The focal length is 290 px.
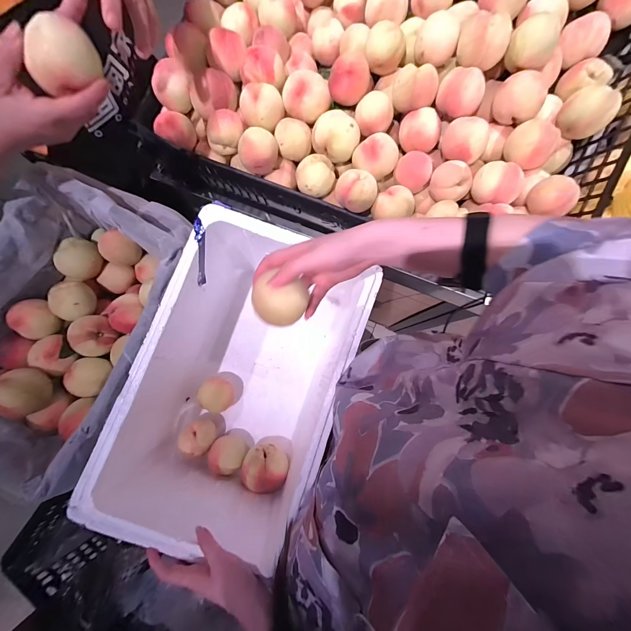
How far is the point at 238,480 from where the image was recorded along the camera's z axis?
0.56 metres

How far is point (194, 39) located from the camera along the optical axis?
0.53m

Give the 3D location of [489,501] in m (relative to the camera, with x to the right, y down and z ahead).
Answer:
(0.081, 0.086, 0.136)

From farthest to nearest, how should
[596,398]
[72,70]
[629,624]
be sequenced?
[72,70]
[596,398]
[629,624]

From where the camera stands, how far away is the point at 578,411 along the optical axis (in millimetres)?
130

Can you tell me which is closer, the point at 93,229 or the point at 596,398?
the point at 596,398

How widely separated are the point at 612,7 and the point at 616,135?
202mm

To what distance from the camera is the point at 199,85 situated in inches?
19.86

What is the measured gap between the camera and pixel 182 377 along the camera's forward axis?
564 mm

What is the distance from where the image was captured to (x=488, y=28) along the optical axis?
16.47 inches

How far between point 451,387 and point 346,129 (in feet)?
1.54

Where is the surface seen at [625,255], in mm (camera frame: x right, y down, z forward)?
(214, -42, 201)

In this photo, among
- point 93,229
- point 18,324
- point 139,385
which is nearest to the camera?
point 139,385

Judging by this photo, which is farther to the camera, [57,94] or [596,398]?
[57,94]

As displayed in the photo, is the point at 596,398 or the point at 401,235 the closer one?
the point at 596,398

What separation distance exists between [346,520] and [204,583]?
10.38 inches

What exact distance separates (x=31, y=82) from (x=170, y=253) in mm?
222

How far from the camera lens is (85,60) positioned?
319mm

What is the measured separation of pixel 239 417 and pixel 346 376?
0.32m

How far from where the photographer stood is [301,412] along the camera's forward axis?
2.065 ft

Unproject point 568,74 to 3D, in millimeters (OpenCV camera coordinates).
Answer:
(418, -398, 480)

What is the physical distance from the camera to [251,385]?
2.081 ft

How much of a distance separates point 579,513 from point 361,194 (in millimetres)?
466
